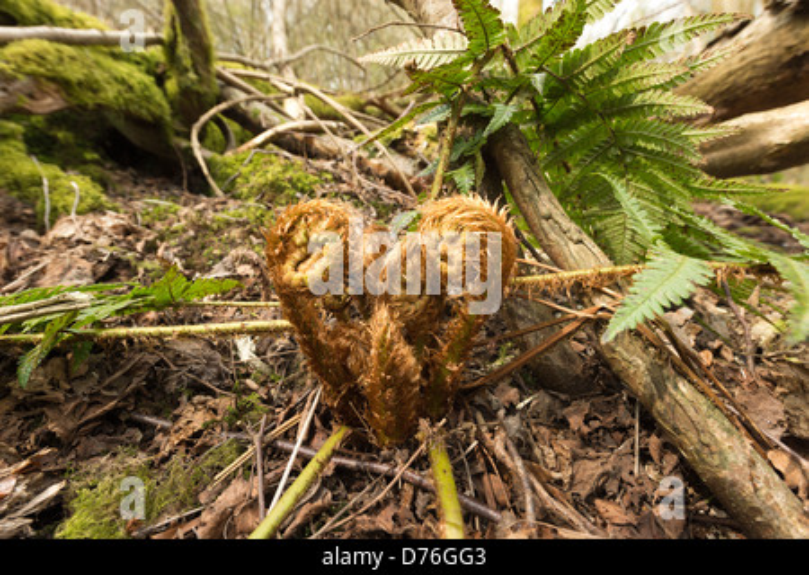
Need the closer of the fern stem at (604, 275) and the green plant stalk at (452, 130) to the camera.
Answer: Closer: the fern stem
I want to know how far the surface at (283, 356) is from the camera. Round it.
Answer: 0.32 meters, roughly.
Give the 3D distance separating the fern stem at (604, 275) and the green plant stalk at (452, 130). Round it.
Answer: Somewhere around 0.13 meters.
